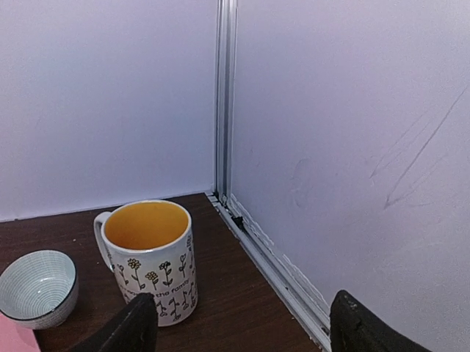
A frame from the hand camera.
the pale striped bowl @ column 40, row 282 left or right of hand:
left
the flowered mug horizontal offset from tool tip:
left 0.107 m
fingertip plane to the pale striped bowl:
0.087 m
